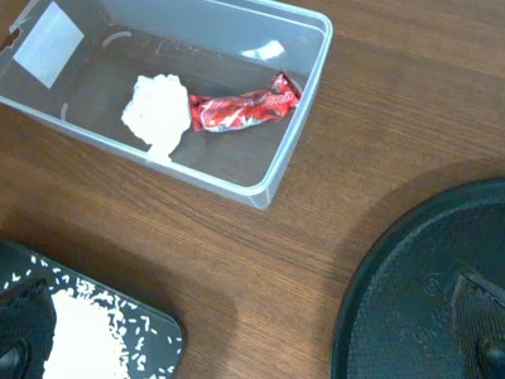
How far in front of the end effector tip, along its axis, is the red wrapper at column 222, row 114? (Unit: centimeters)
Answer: The red wrapper at column 222, row 114 lies ahead of the gripper tips, along the gripper axis, by 33.7 cm.
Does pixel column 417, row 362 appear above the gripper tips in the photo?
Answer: No.
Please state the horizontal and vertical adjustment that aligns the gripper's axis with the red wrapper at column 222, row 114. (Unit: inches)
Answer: In the tool frame, pointing the fingers straight at the red wrapper at column 222, row 114 calls for a shift of 1.4 in to the left and 3.2 in down.
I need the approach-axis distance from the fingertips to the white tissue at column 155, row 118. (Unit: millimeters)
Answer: The approach depth from the fingertips to the white tissue at column 155, row 118 is about 344 mm.
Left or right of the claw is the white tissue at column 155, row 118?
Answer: From the hand's current position, the white tissue at column 155, row 118 is to the left.
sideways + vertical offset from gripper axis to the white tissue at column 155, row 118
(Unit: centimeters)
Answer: The in-plane displacement from the gripper axis to the white tissue at column 155, row 118 amounts to 10.9 cm to the left and 8.9 cm down.
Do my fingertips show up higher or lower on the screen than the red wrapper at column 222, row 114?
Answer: The fingertips are lower in the photo.
